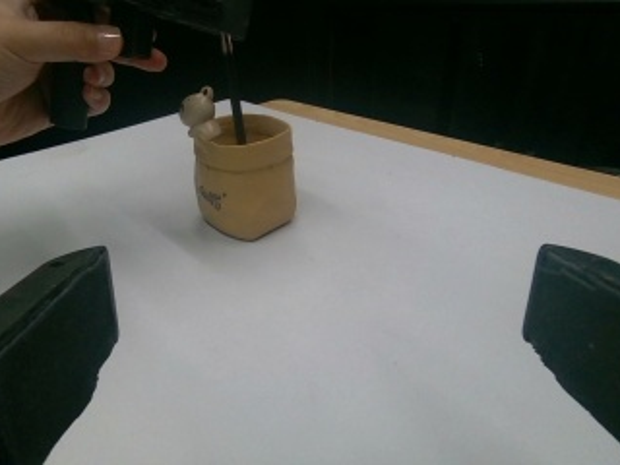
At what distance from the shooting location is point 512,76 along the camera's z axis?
158.7 centimetres

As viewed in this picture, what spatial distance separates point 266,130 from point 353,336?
18.4cm

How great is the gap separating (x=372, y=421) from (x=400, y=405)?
16 millimetres

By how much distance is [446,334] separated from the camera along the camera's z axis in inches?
9.43

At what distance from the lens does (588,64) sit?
5.071 ft

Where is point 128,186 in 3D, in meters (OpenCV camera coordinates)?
(-0.183, -0.046, 0.413)

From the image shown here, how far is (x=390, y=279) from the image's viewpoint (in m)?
0.281

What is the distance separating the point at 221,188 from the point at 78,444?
0.592 ft

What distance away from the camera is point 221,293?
0.892 ft

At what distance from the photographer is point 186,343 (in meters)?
0.235

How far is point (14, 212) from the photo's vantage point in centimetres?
37.2

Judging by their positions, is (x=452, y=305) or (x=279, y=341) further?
(x=452, y=305)

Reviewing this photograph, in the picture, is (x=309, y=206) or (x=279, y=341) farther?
(x=309, y=206)

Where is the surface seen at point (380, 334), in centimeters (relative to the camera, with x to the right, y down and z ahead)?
(3.9, 5.7, 24.0)

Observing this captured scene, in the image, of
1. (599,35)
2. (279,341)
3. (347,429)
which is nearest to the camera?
(347,429)

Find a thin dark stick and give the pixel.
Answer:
(237,119)

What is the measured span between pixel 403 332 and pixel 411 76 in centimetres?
147.6

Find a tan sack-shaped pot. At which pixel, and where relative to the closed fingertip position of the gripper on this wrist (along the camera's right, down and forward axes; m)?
[248,190], offset (-0.045, -0.037, 0.190)

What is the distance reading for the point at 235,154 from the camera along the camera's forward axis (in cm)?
28.7
